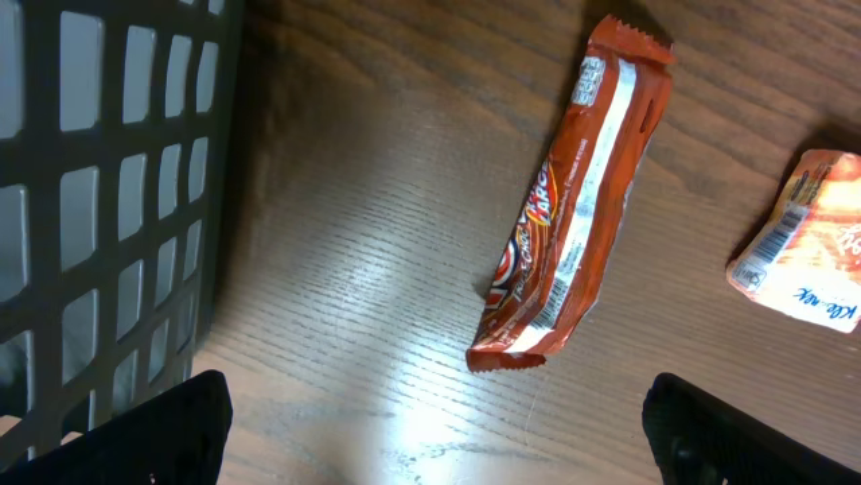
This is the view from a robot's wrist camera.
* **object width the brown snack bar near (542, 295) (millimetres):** 43
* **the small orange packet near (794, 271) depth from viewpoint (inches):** 8
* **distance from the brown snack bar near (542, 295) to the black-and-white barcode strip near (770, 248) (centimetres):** 11
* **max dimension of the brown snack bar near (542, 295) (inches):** 7
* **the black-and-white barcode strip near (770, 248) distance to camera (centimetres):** 21
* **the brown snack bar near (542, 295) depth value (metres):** 0.21
